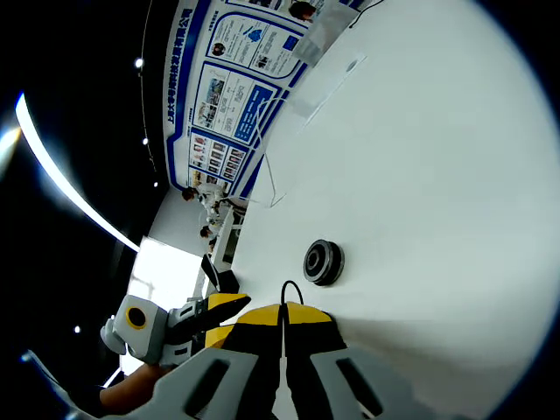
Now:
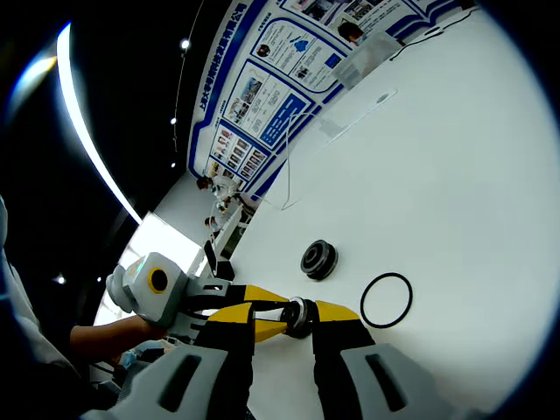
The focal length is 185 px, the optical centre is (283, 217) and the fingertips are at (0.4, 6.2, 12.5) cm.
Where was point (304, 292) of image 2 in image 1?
[314, 301]
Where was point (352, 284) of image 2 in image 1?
[366, 287]
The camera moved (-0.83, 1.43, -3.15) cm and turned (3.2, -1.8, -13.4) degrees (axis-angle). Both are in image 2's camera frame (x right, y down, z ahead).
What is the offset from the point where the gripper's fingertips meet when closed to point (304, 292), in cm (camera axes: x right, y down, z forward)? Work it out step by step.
Same point in image 1: (314, 301)
Lens distortion: small
Without the rotation = (314, 301) rotated by (-3.2, 1.8, 13.4) degrees = (299, 320)
Disparity in y = 320 - 292 = 28 px
Pixels from centre = 320 - 217 = 103 px
Depth = (focal length · move down - pixels from centre · move ahead) / disparity = (185 · 1.43 - 103 · (-3.15)) / 28 = (264.55 - (-324.45)) / 28 = 589 / 28 = 21.0 cm
Right of the camera ≈ 2.5 cm
Down from the camera ≈ 9.1 cm
From the fingertips = (right, down, depth) - fingertips = (2.5, 9.1, 21.0) - (0.4, 6.2, 12.5) = (2.1, 2.9, 8.5) cm
If I closed now, would that point be between the fingertips? no
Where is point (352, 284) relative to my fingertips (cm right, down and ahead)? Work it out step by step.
Same point in image 1: (366, 287)
Lens distortion: too large to triangulate
Estimated depth ≈ 14.8 cm
Right of the camera ≈ 6.1 cm
Down from the camera ≈ 6.0 cm
From the fingertips = (right, down, depth) - fingertips = (6.1, 6.0, 14.8) - (0.4, 6.2, 12.5) = (5.7, -0.2, 2.3) cm
If I closed now, would that point be between the fingertips? no
